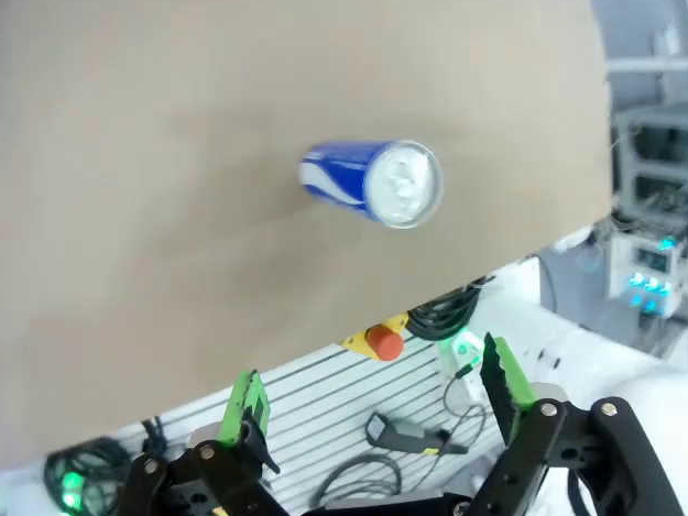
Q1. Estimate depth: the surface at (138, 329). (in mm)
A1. 308 millimetres

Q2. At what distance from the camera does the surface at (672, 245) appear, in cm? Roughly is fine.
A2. 171 centimetres

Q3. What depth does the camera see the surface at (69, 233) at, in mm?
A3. 267 millimetres

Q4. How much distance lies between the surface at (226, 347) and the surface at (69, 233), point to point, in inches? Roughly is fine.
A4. 7 inches

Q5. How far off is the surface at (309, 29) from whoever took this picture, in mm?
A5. 303 millimetres

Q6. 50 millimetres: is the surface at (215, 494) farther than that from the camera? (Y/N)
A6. Y

